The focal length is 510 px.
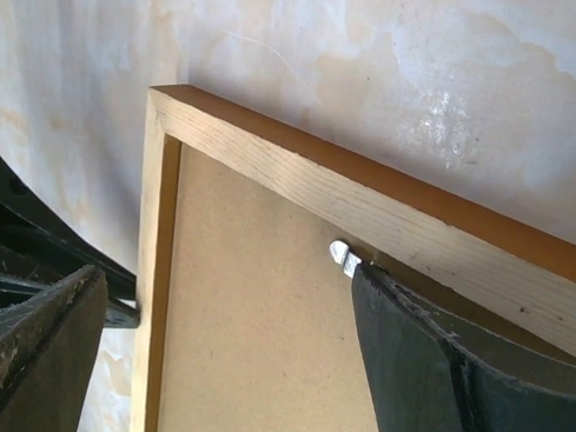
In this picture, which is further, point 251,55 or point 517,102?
point 251,55

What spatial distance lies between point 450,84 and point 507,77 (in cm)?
1.4

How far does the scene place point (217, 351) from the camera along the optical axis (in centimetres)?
22.0

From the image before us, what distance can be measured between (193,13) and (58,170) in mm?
181

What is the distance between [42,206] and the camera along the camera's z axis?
0.741ft

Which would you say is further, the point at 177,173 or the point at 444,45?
the point at 177,173

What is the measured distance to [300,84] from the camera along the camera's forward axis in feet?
0.553

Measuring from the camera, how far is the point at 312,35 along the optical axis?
161mm

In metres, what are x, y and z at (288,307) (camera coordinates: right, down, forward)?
(0.000, 0.033, 0.185)

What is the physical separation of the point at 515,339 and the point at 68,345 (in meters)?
0.102

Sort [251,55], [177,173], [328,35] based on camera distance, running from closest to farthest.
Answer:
[328,35] < [251,55] < [177,173]

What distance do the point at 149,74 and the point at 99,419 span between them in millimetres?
266

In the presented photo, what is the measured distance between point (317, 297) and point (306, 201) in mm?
36

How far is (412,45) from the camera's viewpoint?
0.138 meters

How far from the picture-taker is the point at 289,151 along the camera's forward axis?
15.5 cm

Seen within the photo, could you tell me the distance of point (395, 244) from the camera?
0.138 m

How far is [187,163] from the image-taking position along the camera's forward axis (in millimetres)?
203

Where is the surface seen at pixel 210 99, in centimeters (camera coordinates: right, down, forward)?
(-3.0, -4.5, 19.2)

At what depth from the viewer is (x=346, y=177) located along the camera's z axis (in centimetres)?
14.4

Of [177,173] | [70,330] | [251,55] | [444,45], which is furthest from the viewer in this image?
[177,173]

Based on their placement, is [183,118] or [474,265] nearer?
[474,265]

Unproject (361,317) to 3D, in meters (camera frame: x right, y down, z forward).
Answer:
(0.020, 0.028, 0.143)

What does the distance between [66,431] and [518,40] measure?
136mm
